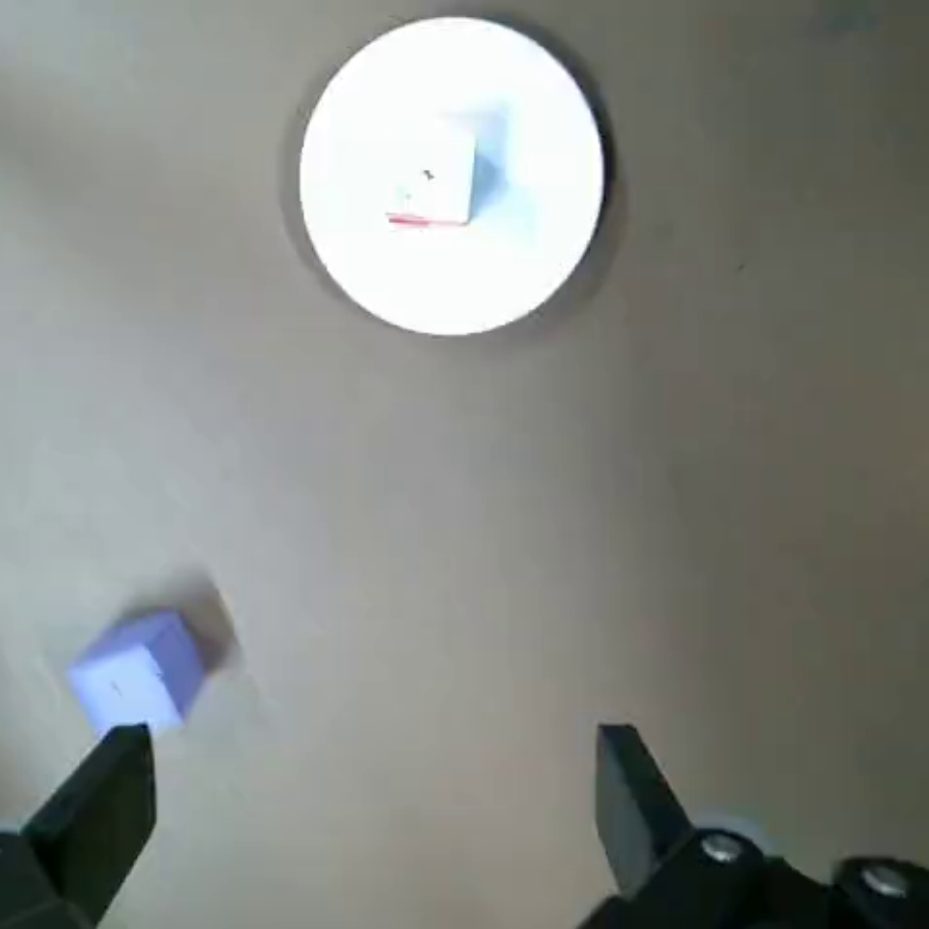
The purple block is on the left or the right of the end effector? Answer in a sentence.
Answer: I'd say left.
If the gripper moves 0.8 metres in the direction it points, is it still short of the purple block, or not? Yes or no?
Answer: No.
